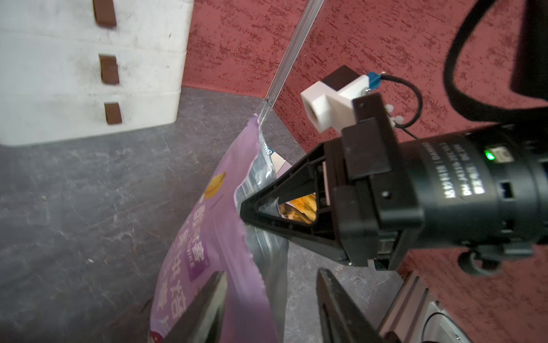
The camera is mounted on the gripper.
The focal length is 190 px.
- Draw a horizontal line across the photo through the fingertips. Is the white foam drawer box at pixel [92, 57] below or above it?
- above
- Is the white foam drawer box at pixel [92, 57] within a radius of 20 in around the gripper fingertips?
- yep
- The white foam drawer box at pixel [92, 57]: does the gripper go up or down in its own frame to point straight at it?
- up
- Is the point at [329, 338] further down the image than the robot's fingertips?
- yep
